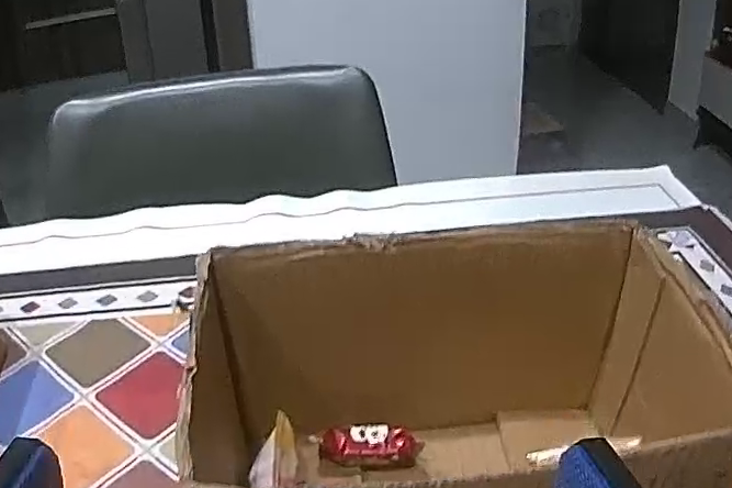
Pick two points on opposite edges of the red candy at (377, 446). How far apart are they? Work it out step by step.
Physical span ≈ 5.7 cm
Opposite edges: (319, 446), (420, 446)
Span in pixels = 420 − 319 = 101 px
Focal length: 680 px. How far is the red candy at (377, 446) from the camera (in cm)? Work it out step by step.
Distance = focal length × physical span / span in pixels = 680 × 5.7 / 101 = 38.4 cm
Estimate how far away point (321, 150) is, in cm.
70.6
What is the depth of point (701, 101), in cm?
221.6
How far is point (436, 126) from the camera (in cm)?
147.3
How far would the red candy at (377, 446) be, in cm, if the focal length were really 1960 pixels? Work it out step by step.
Distance = focal length × physical span / span in pixels = 1960 × 5.7 / 101 = 110.6 cm
